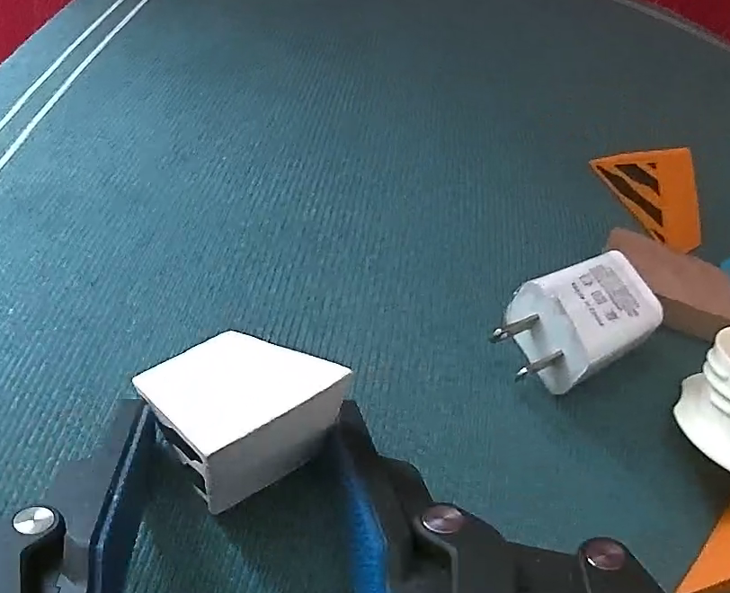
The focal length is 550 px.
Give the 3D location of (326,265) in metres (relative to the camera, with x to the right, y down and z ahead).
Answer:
(-0.011, -0.009, 0.167)

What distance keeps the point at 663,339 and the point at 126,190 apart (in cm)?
19.4

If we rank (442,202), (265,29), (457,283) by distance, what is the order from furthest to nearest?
1. (265,29)
2. (442,202)
3. (457,283)

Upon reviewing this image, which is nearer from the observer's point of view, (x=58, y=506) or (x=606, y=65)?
(x=58, y=506)

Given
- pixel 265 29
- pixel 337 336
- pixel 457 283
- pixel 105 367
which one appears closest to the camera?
pixel 105 367

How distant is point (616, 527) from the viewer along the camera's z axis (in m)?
0.131

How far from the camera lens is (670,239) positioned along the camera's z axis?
0.205 metres

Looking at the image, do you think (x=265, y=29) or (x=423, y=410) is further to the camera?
(x=265, y=29)

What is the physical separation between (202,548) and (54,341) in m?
0.068

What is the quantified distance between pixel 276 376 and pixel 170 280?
0.070 m

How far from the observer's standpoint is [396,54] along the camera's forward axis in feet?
0.866

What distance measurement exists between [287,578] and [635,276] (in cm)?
13.1

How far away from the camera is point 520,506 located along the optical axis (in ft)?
0.429

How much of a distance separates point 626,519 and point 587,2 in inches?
16.80

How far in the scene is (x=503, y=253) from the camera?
18.6 cm

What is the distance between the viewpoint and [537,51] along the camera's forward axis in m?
0.304

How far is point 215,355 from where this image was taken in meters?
0.103

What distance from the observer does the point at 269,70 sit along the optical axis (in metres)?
0.232

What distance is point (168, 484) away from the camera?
4.56 inches

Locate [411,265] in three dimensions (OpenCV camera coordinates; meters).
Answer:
(0.015, -0.009, 0.173)

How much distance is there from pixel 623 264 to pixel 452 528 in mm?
114

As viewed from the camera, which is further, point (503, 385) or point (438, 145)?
point (438, 145)

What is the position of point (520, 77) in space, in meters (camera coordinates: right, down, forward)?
(0.088, -0.114, 0.274)
